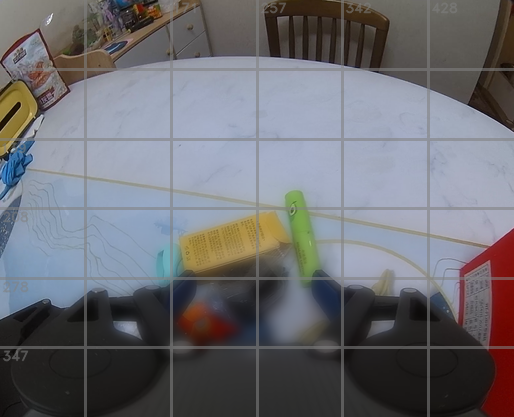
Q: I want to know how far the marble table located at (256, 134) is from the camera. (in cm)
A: 27.8
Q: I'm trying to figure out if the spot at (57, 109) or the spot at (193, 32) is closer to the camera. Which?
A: spot at (57, 109)
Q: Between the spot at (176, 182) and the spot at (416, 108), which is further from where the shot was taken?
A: spot at (416, 108)
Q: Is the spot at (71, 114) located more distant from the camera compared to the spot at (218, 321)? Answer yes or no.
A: Yes
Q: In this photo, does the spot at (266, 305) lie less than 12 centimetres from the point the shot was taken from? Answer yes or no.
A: No
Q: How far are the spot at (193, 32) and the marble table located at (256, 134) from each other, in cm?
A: 86.2
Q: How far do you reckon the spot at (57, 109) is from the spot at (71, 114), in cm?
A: 11.2
